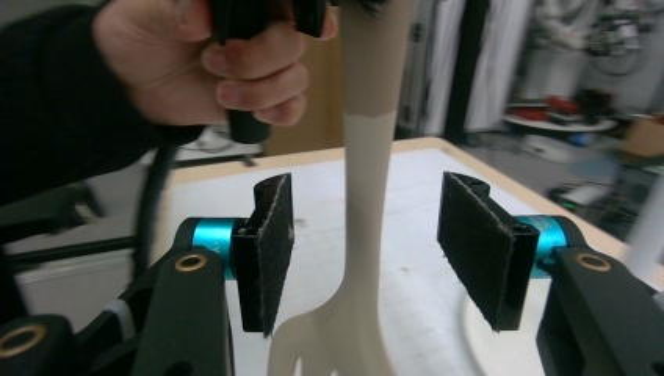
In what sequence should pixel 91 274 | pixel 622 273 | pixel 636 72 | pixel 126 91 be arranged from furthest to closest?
1. pixel 636 72
2. pixel 91 274
3. pixel 126 91
4. pixel 622 273

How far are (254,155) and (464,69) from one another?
48.51 inches

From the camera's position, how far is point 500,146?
2.47 meters

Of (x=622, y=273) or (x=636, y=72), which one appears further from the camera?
(x=636, y=72)

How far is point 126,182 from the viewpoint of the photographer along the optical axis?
194.1cm

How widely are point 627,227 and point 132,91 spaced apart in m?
1.80

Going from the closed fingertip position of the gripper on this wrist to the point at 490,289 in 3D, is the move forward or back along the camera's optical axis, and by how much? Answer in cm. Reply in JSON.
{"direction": "back", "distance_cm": 3.3}

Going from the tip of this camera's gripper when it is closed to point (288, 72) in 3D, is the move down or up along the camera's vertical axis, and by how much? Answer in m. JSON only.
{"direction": "up", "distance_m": 0.066}

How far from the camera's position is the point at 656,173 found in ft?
4.14

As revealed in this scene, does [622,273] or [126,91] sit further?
[126,91]

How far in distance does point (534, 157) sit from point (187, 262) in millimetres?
2658

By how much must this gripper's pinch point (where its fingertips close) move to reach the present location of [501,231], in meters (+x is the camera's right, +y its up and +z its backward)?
(0.028, -0.003, 0.038)

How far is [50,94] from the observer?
0.19 metres

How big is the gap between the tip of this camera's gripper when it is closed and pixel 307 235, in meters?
0.33

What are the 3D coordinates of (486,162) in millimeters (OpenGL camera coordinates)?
(1018, 167, -2235)

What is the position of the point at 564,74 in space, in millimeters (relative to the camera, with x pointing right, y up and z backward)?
(1752, 851, -2540)

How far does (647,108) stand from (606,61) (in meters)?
0.48

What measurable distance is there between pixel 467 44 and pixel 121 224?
5.612ft

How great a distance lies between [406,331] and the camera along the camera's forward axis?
12.16 inches

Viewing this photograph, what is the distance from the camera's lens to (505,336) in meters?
0.29

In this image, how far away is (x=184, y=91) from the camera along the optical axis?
0.20 m

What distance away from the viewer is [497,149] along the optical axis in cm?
241.5

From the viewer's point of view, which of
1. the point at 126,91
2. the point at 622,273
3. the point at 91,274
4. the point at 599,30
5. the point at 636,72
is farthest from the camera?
the point at 636,72

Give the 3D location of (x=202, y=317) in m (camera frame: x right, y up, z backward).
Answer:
(-0.020, -0.020, -0.053)

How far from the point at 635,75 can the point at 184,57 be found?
11.416 ft

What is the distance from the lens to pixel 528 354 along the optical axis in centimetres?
27.6
